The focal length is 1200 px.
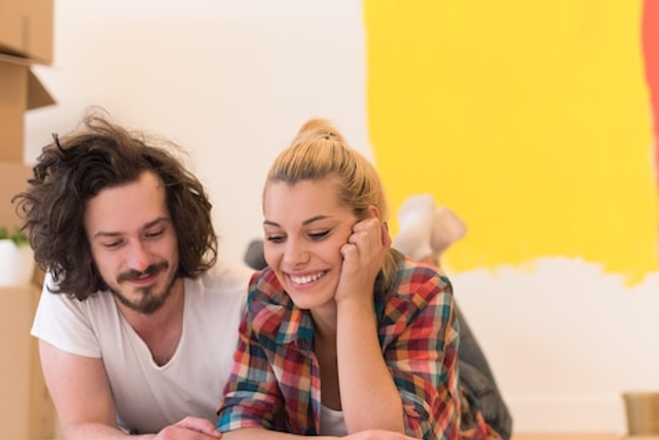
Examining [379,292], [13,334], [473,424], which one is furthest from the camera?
[13,334]

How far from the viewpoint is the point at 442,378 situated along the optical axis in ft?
6.22

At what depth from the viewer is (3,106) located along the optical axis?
3.14 m

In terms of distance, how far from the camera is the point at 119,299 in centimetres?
190

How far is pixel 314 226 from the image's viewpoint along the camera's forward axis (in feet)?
5.67

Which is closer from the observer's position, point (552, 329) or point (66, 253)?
point (66, 253)

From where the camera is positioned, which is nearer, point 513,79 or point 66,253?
point 66,253

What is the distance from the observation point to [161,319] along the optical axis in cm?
197

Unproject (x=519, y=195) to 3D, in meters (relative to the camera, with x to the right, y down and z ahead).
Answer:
(0.55, -0.07, 3.45)

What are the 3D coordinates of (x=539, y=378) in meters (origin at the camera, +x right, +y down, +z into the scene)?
(0.60, 0.45, 3.42)

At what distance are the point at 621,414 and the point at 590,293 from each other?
1.14 ft

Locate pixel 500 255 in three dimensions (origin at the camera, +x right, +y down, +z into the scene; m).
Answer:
(0.49, 0.10, 3.46)

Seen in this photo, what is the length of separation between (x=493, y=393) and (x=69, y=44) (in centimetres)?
192

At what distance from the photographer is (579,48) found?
11.3 ft

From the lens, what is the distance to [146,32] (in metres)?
3.69

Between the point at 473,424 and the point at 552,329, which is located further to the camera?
the point at 552,329

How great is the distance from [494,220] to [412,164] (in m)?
0.29

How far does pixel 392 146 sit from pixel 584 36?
25.1 inches

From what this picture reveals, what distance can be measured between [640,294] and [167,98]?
1515 millimetres

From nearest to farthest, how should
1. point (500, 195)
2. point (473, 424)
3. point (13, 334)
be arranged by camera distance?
point (473, 424), point (13, 334), point (500, 195)

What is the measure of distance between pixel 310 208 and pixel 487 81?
187cm

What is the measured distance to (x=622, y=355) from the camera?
3.37 meters

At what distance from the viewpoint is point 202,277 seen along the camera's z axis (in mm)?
2034
